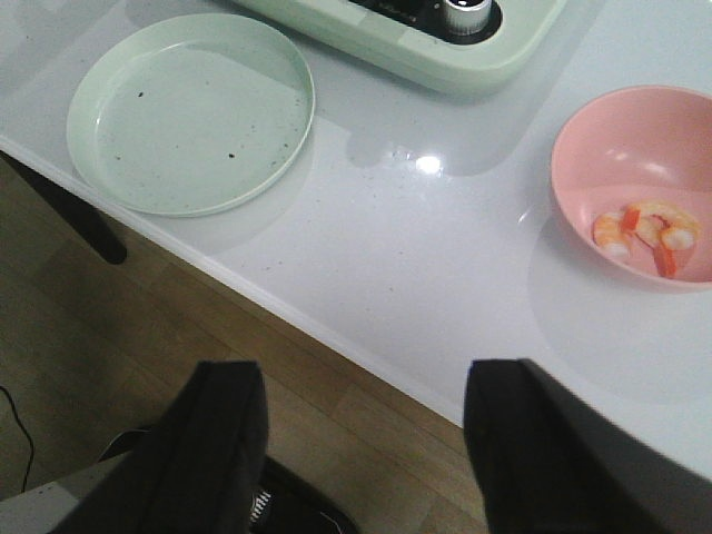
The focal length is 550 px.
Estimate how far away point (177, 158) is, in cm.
40.7
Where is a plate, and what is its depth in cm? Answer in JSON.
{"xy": [191, 116], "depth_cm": 42.3}
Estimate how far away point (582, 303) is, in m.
0.35
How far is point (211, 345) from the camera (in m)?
1.16
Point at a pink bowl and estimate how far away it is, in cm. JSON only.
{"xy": [636, 145], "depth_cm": 35.8}
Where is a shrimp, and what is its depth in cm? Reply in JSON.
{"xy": [609, 236], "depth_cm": 35.0}
